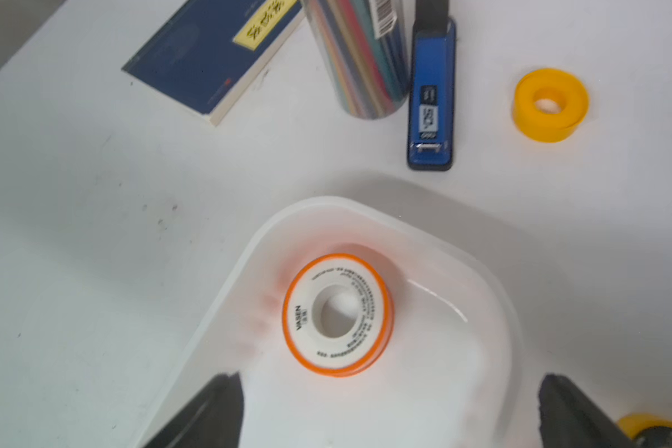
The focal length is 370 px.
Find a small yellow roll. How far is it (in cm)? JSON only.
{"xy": [554, 85], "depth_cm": 30.3}
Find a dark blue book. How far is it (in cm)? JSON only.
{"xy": [206, 55], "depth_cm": 37.7}
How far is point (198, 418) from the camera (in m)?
0.08
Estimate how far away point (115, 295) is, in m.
0.29
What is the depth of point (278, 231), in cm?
23.4
